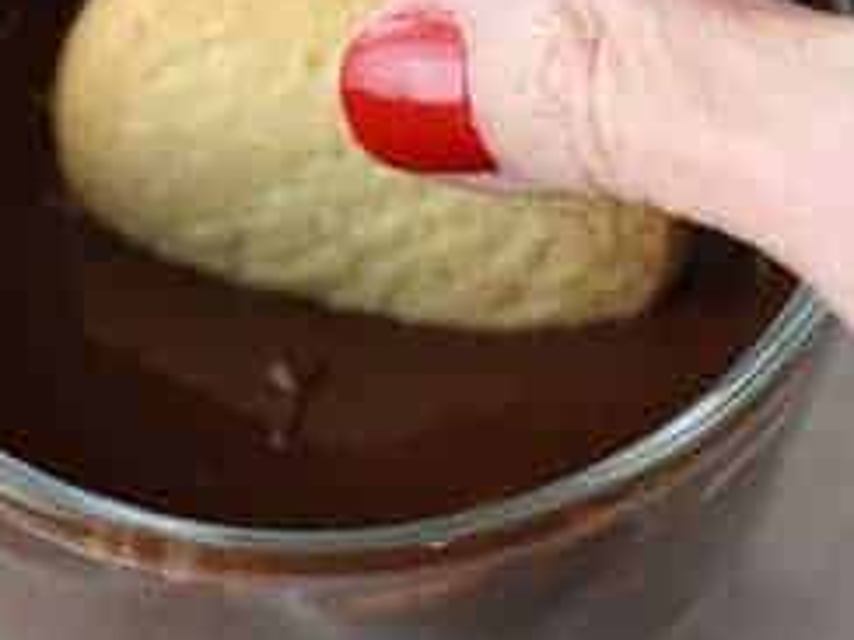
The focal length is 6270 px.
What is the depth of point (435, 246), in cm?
52.9
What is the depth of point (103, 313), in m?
0.54
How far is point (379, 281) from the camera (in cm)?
53.4
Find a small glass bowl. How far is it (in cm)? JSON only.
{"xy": [236, 613], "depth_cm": 51.4}
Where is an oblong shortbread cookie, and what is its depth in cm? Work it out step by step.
Pixel: (285, 159)
Endpoints: (82, 12), (635, 313)
Span in the image = sqrt((635 - 82)**2 + (313 - 12)**2) = 630 px
True span ~ 5.3 cm
Distance = focal length * true span / span in the image = 6270 * 5.3 / 630 = 52.7 cm
